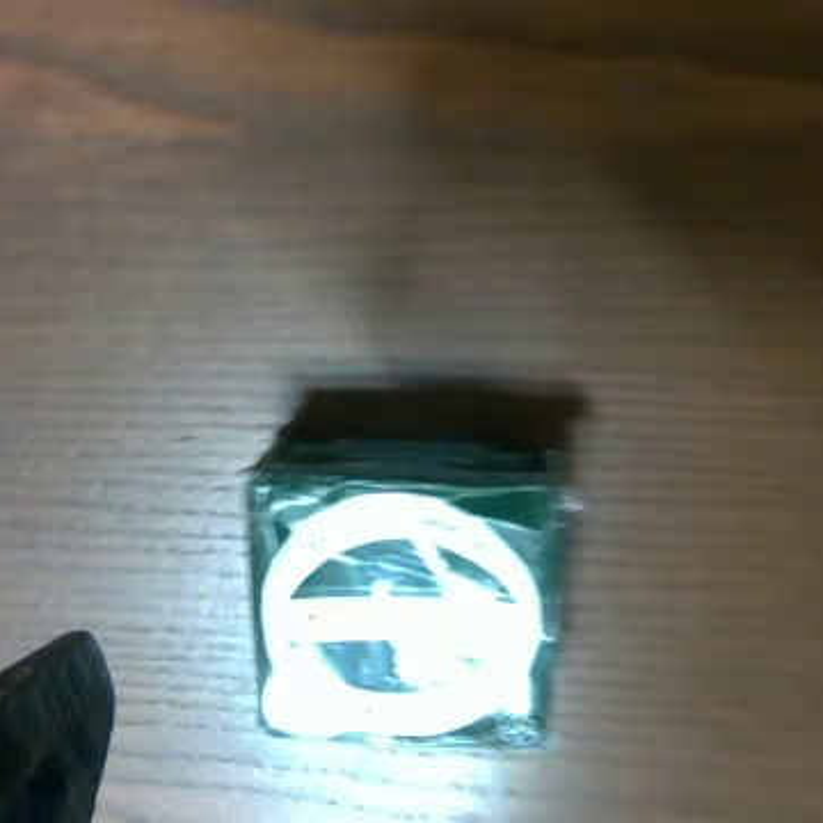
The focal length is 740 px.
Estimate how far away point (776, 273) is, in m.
0.155
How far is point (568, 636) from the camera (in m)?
0.178
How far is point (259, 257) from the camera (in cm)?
15.7
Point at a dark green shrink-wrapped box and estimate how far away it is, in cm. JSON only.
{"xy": [410, 478], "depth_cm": 14.6}
